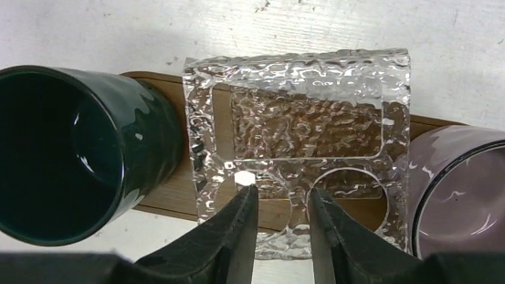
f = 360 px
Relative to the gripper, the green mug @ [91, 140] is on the left.
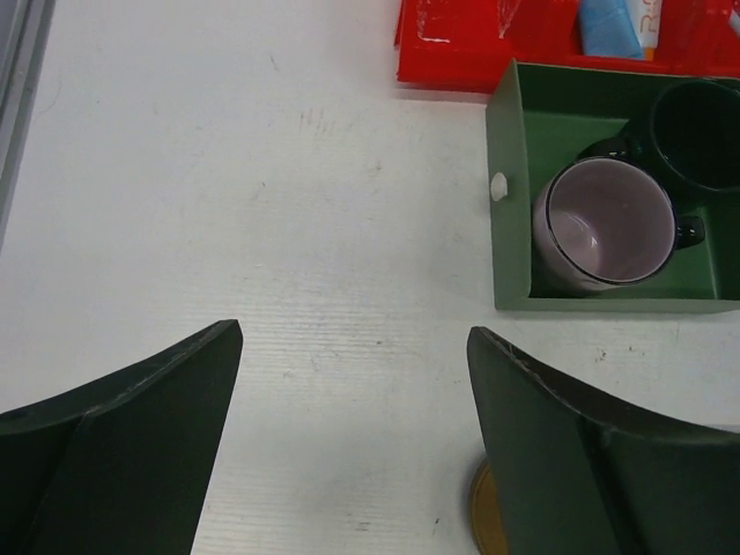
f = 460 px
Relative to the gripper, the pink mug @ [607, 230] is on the right.
